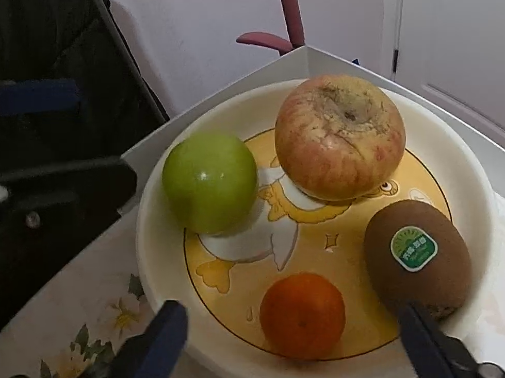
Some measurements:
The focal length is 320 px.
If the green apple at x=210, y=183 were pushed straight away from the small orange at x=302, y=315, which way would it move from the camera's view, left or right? Left.
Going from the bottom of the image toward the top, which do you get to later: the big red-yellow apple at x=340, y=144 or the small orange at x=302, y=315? The big red-yellow apple.
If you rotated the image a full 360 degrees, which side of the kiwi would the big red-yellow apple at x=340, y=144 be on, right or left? Left.
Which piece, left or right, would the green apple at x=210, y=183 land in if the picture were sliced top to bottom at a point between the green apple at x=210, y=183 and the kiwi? Left.
